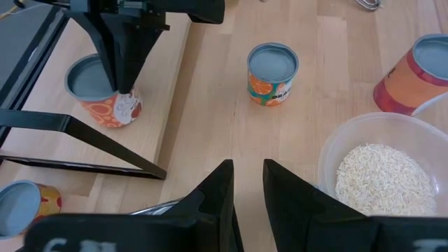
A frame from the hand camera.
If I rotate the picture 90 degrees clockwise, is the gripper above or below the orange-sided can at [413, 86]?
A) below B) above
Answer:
B) above
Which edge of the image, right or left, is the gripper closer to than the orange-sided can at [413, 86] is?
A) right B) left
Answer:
B) left
